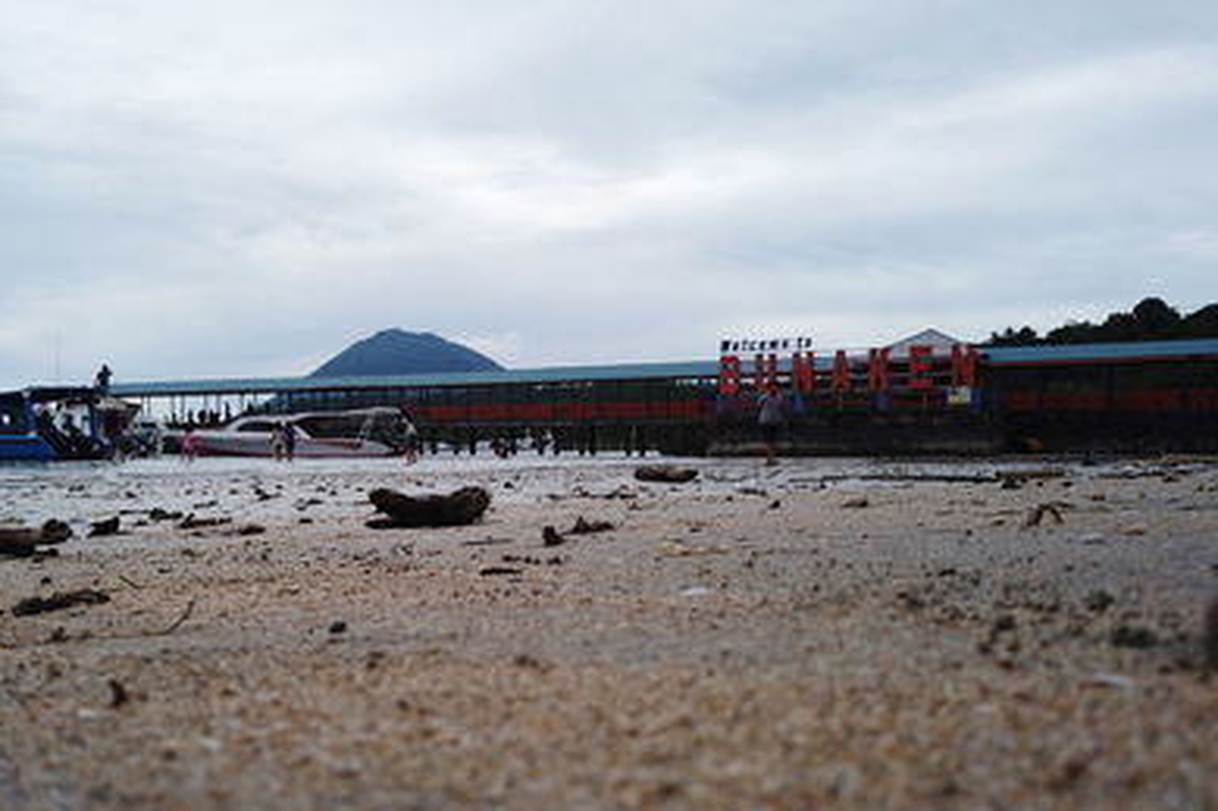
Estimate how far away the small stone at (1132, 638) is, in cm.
308.0
